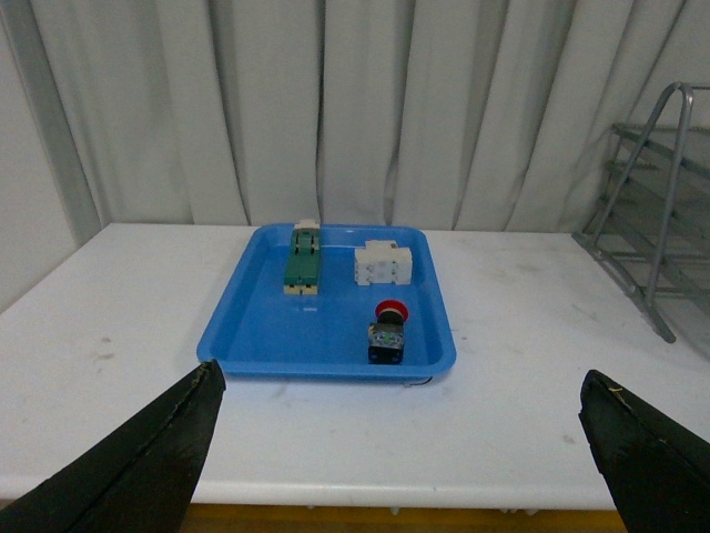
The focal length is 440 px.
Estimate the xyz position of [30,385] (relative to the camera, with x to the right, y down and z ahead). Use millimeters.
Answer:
(-327, 114, 442)

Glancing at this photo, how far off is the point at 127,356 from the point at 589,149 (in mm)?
692

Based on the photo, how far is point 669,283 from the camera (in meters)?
0.574

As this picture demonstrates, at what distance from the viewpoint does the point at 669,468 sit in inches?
2.93

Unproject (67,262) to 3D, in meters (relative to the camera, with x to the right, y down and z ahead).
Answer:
(-0.424, -0.015, 0.647)

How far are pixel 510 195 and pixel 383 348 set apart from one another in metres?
0.404

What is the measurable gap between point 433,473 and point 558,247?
486mm

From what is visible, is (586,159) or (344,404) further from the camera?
(586,159)

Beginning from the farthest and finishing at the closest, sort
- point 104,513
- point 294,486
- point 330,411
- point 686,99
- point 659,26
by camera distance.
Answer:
point 659,26 > point 686,99 > point 330,411 > point 294,486 > point 104,513

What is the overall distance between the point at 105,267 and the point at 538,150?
661 mm

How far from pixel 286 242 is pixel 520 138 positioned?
0.389 meters

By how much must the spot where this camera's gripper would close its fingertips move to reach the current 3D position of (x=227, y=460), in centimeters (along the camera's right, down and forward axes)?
(-11.6, 13.7, 27.2)

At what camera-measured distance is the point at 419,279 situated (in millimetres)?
598

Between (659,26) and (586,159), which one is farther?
(586,159)

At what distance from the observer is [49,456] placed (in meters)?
0.374

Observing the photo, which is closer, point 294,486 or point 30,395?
point 294,486

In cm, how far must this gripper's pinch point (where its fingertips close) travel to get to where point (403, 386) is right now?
36.3

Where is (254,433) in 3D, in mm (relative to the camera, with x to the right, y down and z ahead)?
(-90, 144, 398)

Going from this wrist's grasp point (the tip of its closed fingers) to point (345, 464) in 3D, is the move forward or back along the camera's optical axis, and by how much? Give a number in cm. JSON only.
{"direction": "forward", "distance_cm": 27.0}

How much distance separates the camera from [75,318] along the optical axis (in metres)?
0.536

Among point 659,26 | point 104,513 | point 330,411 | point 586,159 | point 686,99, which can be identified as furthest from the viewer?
point 586,159

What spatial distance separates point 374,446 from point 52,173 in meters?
0.586

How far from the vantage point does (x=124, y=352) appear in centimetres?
48.5

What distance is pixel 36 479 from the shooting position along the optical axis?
0.356m

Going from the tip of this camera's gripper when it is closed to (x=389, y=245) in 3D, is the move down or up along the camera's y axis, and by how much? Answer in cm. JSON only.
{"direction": "up", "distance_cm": 6.0}

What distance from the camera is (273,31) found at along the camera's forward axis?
1.898 ft

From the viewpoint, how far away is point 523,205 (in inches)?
28.41
